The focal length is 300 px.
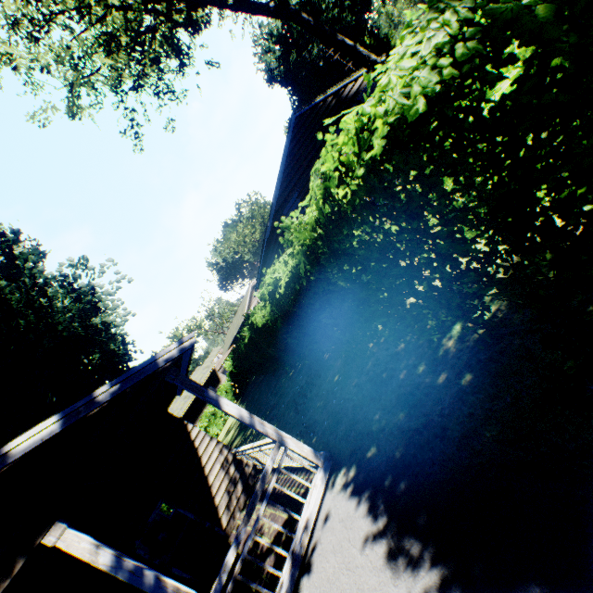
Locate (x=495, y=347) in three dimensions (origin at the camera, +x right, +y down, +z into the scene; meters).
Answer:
(2.50, 0.65, 3.73)

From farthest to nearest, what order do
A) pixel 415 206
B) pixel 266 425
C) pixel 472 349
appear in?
1. pixel 266 425
2. pixel 472 349
3. pixel 415 206

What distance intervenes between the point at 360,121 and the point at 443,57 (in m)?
0.91

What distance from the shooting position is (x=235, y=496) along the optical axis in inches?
359

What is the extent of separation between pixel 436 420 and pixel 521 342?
4.69 ft

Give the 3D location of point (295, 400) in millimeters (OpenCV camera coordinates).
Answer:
(-51, 3812, 10844)

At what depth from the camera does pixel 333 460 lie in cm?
584

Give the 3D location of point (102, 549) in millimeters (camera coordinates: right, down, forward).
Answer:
(-2680, 3499, 4094)

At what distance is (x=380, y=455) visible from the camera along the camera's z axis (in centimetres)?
461

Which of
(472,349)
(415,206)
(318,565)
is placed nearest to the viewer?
(415,206)

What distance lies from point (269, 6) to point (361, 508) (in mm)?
18433

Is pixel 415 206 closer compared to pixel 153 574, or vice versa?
pixel 415 206

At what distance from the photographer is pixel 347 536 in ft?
13.9

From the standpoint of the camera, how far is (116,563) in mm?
4078

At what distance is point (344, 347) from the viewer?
289 inches

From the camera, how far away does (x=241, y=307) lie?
50.3 metres

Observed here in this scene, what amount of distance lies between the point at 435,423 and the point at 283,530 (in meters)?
3.24

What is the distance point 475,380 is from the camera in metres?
3.72

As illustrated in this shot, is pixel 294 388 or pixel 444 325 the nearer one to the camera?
pixel 444 325

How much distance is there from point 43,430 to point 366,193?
16.9ft

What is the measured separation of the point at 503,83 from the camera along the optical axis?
954 centimetres

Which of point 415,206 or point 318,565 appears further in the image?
point 318,565

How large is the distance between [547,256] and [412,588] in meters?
4.09
